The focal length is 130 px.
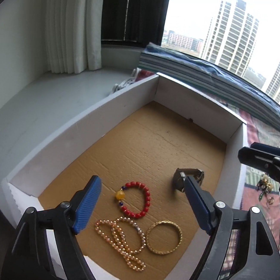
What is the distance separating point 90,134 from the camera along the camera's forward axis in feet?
0.885

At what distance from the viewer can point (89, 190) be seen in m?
0.086

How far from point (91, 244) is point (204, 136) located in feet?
1.290

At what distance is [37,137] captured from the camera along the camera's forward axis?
1.009 feet

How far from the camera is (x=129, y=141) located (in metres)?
0.319

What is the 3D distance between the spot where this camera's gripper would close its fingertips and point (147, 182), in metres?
0.138

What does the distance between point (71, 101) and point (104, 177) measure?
33.0 cm

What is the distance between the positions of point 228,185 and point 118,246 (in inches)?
9.00

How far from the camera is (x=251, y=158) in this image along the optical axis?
0.097 meters

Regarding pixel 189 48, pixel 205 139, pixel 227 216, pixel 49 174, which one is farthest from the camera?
pixel 189 48

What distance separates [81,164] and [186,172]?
22.4cm

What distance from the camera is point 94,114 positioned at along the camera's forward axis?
9.65 inches

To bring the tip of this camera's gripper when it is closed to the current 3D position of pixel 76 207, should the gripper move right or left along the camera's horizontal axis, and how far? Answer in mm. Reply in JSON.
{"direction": "left", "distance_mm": 41}

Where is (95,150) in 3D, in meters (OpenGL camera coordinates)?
(-0.101, -0.024, -0.291)

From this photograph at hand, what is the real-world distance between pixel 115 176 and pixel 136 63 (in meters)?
0.566

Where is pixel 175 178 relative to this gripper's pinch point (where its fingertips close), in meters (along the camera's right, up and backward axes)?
(0.069, -0.039, -0.120)

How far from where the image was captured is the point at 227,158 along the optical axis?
0.973ft

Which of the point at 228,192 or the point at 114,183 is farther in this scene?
the point at 114,183

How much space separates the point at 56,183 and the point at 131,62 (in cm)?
62.0

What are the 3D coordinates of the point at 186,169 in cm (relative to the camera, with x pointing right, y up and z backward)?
(9.7, -6.2, -26.4)

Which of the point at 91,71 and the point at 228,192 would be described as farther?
the point at 91,71

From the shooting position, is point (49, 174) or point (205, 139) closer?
point (49, 174)

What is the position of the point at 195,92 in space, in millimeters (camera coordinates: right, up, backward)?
(155, 136, -336)

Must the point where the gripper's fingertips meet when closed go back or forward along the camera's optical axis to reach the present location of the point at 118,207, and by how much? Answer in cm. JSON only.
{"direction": "forward", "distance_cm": 8.9}

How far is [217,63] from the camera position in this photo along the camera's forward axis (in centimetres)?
56.3

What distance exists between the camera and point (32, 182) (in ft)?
0.572

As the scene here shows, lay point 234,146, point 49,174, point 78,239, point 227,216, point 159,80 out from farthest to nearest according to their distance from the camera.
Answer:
point 159,80 → point 234,146 → point 49,174 → point 78,239 → point 227,216
